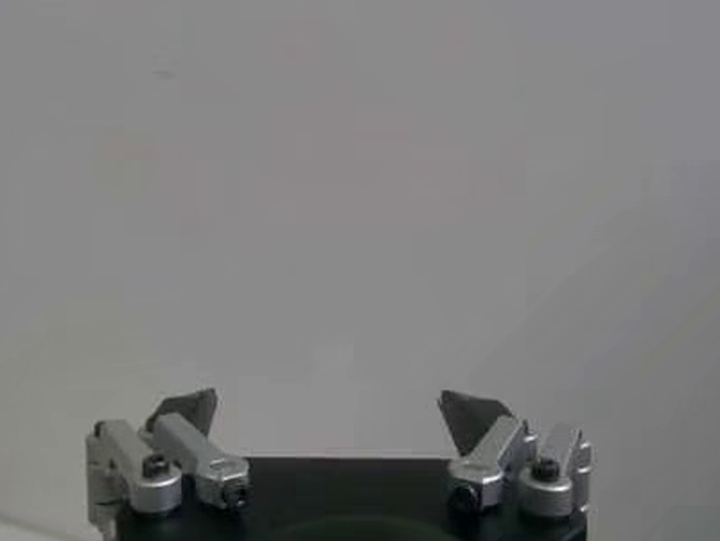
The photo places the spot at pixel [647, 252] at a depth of 51.7 cm.
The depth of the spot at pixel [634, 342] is 52.8 cm.
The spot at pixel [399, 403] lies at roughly 54.3 cm from the camera.
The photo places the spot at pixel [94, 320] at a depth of 54.4 cm.
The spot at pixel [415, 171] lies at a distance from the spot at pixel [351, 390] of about 20.5 cm.
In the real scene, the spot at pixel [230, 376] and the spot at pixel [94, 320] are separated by 14.3 cm, point to point.
